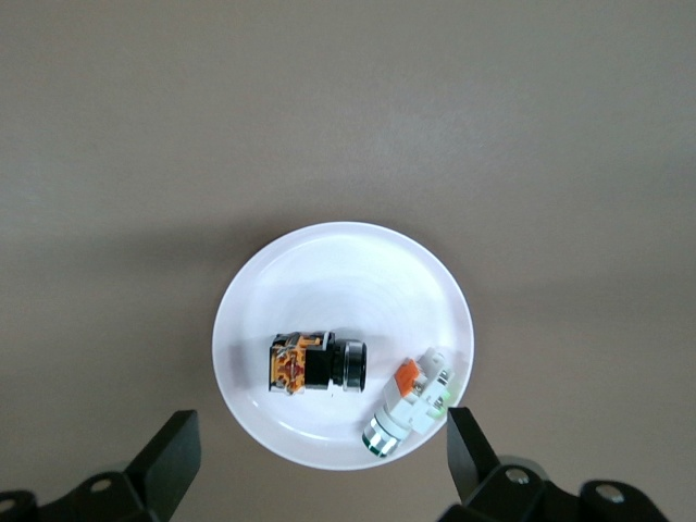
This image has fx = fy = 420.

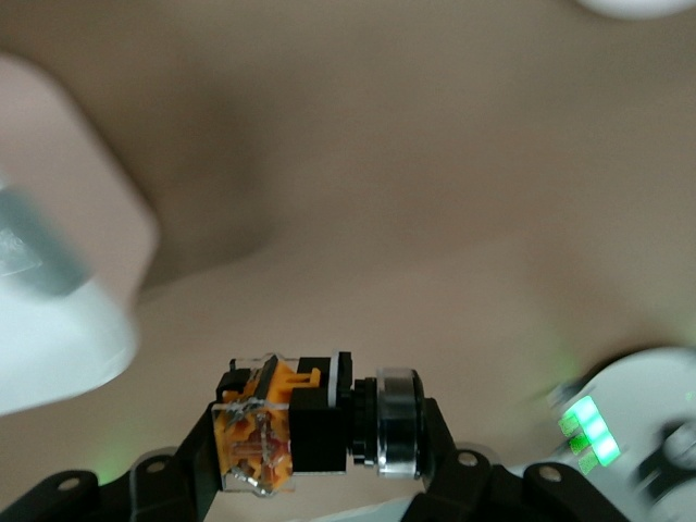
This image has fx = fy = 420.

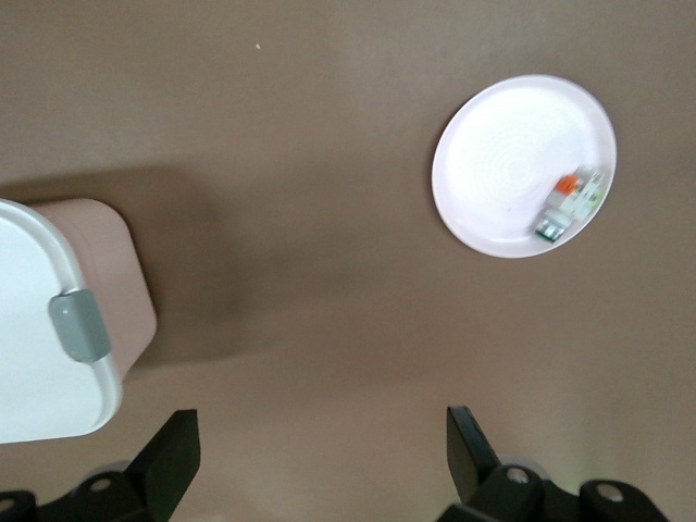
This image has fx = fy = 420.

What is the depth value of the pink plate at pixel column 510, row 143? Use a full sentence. Measured from the camera, the pink plate at pixel column 510, row 143 is 43.8 centimeters away.
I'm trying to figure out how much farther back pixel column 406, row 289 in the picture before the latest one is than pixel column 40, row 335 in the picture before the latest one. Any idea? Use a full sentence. Behind pixel column 40, row 335 in the picture before the latest one, at a greater camera distance, sits pixel column 406, row 289 in the picture before the latest one, by 19.0 centimeters.
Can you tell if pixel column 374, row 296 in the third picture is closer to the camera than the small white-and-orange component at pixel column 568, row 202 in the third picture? nope
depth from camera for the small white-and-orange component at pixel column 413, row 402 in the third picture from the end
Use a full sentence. Looking through the camera, the small white-and-orange component at pixel column 413, row 402 in the third picture from the end is about 28.7 centimeters away.
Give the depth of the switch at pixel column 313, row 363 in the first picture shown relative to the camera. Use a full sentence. As far as I can tell, the switch at pixel column 313, row 363 in the first picture shown is 28.5 centimeters from the camera.
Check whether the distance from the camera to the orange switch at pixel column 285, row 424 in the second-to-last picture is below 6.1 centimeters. nope
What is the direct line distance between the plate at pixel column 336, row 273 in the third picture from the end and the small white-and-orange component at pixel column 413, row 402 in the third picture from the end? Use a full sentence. The Euclidean distance from the plate at pixel column 336, row 273 in the third picture from the end to the small white-and-orange component at pixel column 413, row 402 in the third picture from the end measures 10.4 centimeters.
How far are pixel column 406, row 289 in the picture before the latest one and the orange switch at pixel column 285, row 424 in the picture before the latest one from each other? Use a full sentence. Measured point to point, pixel column 406, row 289 in the picture before the latest one and the orange switch at pixel column 285, row 424 in the picture before the latest one are 34.0 centimeters apart.
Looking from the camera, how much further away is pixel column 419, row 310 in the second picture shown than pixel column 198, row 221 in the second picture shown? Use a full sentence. How much farther pixel column 419, row 310 in the second picture shown is than pixel column 198, row 221 in the second picture shown from the camera: 7.4 centimeters.
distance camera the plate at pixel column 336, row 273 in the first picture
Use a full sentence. Measured from the camera, the plate at pixel column 336, row 273 in the first picture is 30.4 centimeters away.
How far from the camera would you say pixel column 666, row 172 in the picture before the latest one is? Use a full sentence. The distance between the lens and pixel column 666, row 172 in the picture before the latest one is 37.5 centimeters.
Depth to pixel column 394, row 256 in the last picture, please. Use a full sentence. Looking through the camera, pixel column 394, row 256 in the last picture is about 48.8 centimeters away.
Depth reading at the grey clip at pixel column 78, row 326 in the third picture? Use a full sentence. As far as I can tell, the grey clip at pixel column 78, row 326 in the third picture is 35.9 centimeters from the camera.
